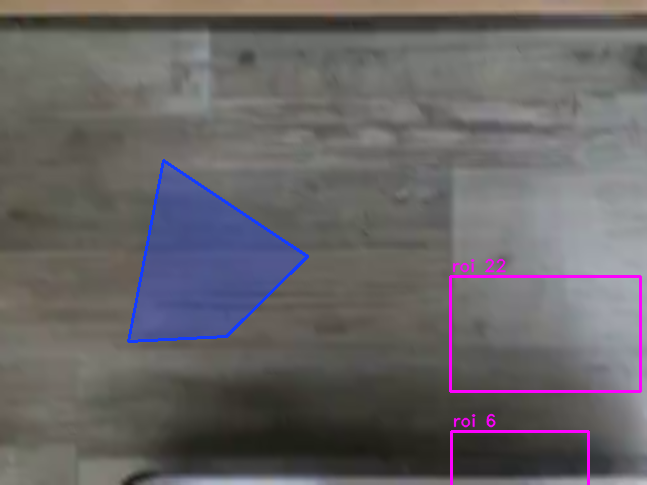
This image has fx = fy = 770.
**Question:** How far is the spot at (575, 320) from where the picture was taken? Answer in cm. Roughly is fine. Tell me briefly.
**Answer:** Somewhere near 79 cm.

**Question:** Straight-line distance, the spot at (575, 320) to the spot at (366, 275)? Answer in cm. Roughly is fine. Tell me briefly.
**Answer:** Around 22 cm, point to point.

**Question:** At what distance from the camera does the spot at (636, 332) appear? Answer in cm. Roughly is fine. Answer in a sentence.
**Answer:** I'd say 78 cm.

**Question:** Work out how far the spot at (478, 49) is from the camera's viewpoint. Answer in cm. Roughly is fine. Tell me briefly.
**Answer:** 79 cm.

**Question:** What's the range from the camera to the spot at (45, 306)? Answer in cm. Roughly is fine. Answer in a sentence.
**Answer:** It's 80 cm away.

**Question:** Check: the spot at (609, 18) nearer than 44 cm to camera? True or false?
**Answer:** False

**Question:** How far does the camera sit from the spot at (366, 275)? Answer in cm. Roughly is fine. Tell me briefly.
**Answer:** Close to 79 cm.

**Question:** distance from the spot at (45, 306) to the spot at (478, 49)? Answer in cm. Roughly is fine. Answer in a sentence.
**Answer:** It's about 51 cm.

